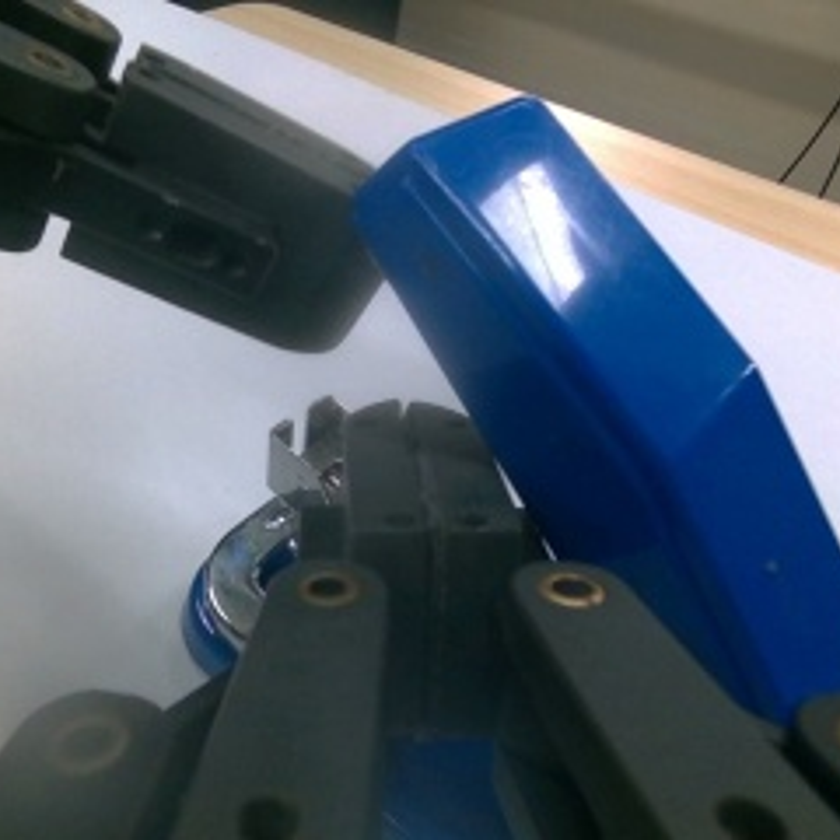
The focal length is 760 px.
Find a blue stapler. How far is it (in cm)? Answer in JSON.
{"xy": [596, 404], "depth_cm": 6.9}
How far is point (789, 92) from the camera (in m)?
1.135
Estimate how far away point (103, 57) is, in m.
0.097
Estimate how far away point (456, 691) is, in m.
0.074
